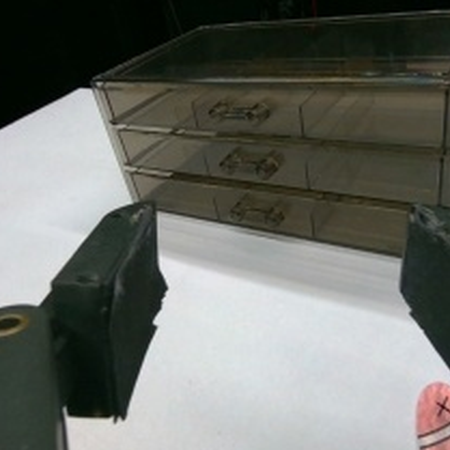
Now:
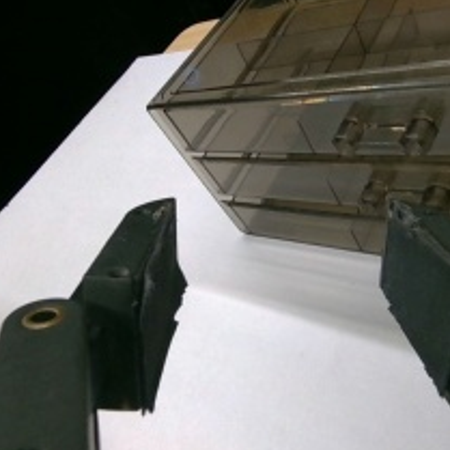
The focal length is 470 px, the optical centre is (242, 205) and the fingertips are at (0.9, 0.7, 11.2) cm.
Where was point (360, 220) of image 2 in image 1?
[221, 191]
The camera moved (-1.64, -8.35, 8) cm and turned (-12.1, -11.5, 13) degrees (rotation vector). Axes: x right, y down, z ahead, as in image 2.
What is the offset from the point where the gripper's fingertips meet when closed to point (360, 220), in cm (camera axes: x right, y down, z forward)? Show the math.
Match in image 1: (221, 191)
Lens distortion: small
Corrected for the turn = (221, 191) rotated by (12.1, 11.5, -13) degrees = (302, 84)
Shift in y = 84 − 220 = -136 px
Pixels from centre = 84 − 205 = -121 px
Depth = (focal length × move down − pixels from centre × move ahead) / shift = (470 × (-8.35) − (-121) × 8) / (-136) = (-3924.5 − (-968)) / (-136) = -2956.5 / (-136) = 21.7 cm
Right of the camera = (x − centre x) × depth / focal length = (360 − 242) × 21.7 / 470 = 5.4 cm
Down from the camera = (y − centre y) × depth / focal length = (220 − 205) × 21.7 / 470 = 0.7 cm
From the fingertips = (right, down, depth) − fingertips = (5.4, 0.7, 21.7) − (0.9, 0.7, 11.2) = (4.5, 0.0, 10.5) cm
Between the fingers? no
